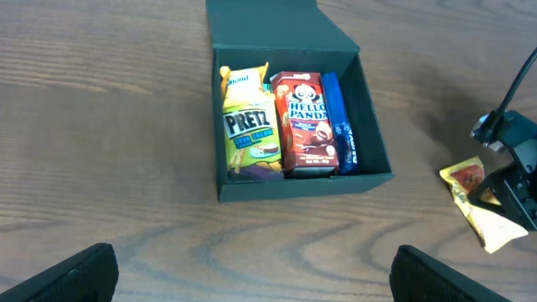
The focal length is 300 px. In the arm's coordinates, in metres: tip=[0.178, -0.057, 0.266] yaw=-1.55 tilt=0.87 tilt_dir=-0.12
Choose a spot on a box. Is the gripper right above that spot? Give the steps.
Box: pixel (271, 26)
Spot straight below the gripper: (211, 276)
Offset right in the image ≈ 0.065 m
Offset up in the image ≈ 0.345 m
Image right, in the arm's axes = (cos(yaw), sin(yaw)) = (cos(-1.55), sin(-1.55)) = (0.021, -1.000)
Image up, in the arm's axes = (-sin(yaw), cos(yaw)) = (1.000, 0.021)
Move = offset right * image right + offset up * image up = 0.065 * (0.021, -1.000) + 0.345 * (1.000, 0.021) = (0.346, -0.058) m
Target = tip + move = (0.178, -0.057) + (0.346, -0.058) = (0.524, -0.115) m
Length of the move = sqrt(0.346^2 + (-0.058)^2) = 0.351 m
Lined up (within 0.02 m)? 0.351 >= 0.02, so no
